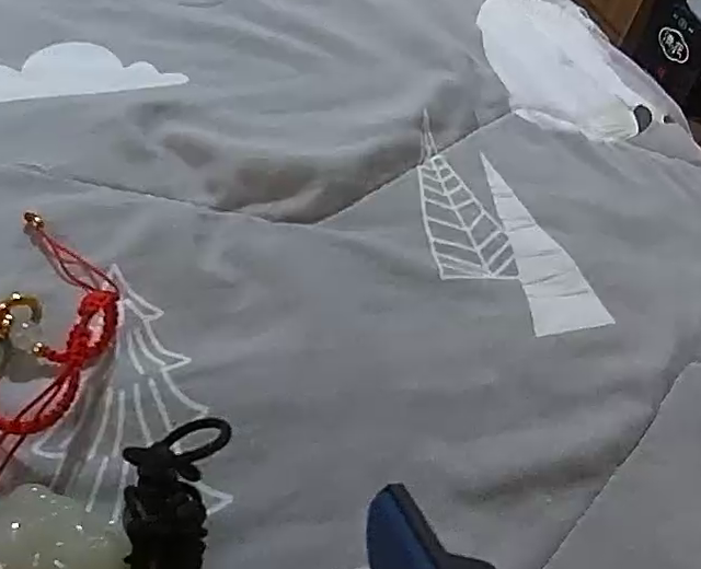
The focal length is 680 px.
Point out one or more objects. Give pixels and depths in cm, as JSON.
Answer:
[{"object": "bed", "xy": [276, 165], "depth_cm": 21.9}, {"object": "jade pendant", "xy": [52, 565], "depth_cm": 12.6}]

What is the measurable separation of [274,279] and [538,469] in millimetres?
94

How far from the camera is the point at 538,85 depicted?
0.303 meters

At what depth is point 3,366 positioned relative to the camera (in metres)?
0.154

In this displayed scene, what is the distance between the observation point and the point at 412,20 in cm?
30.6

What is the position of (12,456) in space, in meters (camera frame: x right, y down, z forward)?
(-0.078, 0.041, 0.140)

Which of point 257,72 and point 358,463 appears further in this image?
point 257,72

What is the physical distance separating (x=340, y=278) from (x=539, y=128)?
0.137 m

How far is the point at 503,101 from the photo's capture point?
287 millimetres

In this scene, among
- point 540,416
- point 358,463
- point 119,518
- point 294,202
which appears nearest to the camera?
point 119,518

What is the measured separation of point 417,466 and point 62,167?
14.1cm

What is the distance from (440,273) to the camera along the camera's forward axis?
21.6 cm

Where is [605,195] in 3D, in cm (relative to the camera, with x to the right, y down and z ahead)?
(10.8, -3.7, 26.8)

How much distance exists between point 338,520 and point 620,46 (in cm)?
231.6

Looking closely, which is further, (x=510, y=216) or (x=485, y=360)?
(x=510, y=216)

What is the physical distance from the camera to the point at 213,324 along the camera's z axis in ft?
0.589

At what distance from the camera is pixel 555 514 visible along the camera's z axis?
17.5 centimetres

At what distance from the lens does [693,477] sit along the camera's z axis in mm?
197
